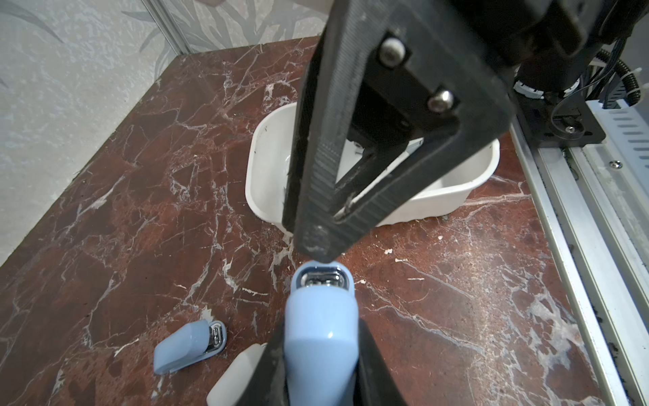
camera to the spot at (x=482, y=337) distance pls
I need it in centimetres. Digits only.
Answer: 19.2
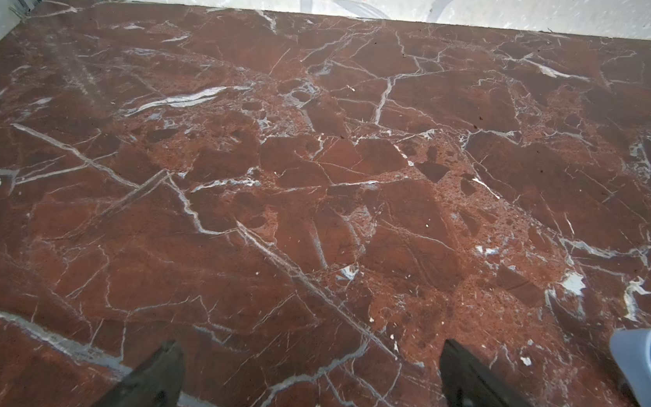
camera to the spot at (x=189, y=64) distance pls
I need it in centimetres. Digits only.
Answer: 29.2
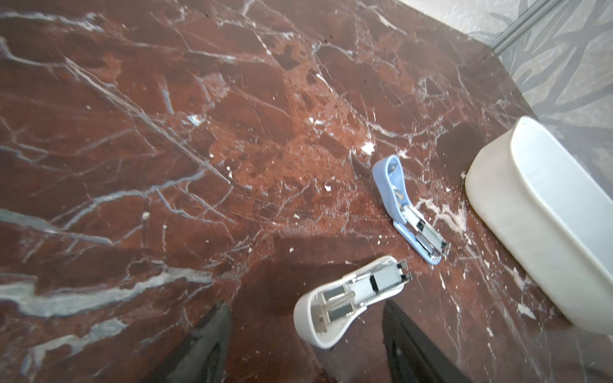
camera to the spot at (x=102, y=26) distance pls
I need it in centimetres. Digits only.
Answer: 17.5
